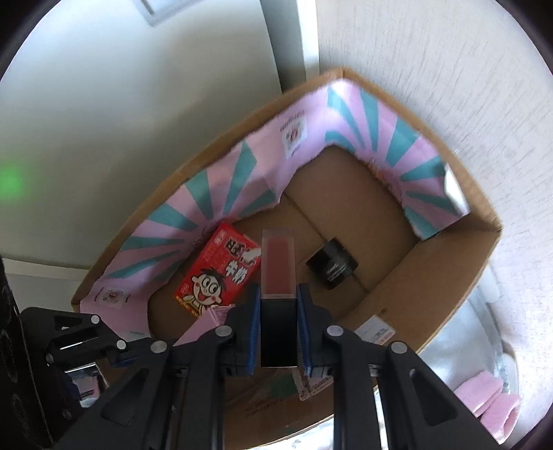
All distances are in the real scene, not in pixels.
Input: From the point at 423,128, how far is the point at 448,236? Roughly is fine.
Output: approx 10 centimetres
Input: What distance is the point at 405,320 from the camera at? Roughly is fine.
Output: Roughly 12 centimetres.
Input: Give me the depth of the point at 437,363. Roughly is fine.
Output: Roughly 15 centimetres from the viewpoint.
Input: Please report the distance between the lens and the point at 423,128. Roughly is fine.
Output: It's about 12 centimetres away.
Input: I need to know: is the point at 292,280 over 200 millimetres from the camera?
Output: No
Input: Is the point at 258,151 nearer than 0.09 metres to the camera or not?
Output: No
